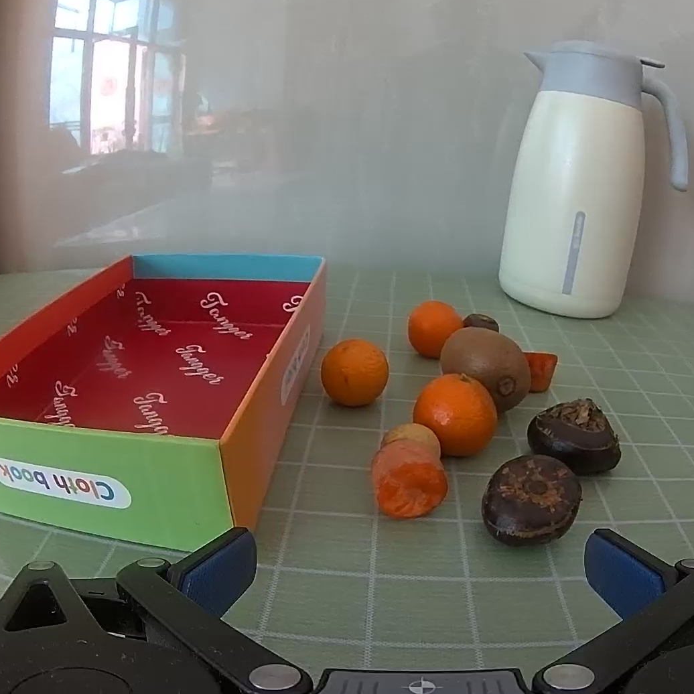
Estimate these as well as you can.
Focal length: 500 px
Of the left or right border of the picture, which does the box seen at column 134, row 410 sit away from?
Right
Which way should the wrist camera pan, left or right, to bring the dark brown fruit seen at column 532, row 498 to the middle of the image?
Right
